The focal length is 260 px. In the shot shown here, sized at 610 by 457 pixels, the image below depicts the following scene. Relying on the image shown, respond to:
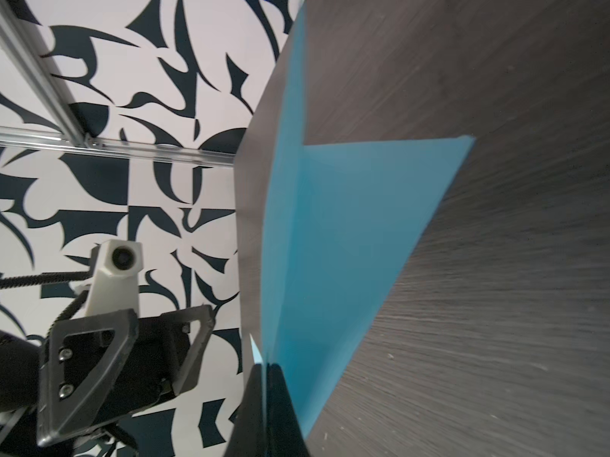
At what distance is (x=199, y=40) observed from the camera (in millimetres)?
417

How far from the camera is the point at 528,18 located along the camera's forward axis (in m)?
0.138

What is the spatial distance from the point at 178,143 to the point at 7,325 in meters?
0.566

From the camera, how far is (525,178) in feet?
0.452

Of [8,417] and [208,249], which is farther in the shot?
[208,249]

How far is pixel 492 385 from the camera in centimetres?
14.8

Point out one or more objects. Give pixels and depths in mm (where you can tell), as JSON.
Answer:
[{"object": "counter", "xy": [514, 277], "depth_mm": 141}, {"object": "plane", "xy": [339, 237]}]

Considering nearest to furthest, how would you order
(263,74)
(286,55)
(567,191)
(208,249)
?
(567,191) → (286,55) → (263,74) → (208,249)

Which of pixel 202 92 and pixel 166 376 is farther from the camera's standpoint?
pixel 202 92

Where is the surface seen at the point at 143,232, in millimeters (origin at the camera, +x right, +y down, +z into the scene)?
(-446, 10, 647)

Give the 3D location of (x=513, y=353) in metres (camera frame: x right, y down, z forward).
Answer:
(0.101, 0.058, 0.141)

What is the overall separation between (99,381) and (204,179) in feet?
2.228

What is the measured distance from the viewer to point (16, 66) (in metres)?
0.359

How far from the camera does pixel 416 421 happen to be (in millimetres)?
187

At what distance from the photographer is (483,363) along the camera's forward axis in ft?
0.500

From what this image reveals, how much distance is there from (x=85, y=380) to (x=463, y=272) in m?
0.233

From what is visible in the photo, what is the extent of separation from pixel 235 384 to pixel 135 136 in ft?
2.248

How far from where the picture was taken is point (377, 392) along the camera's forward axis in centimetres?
22.0
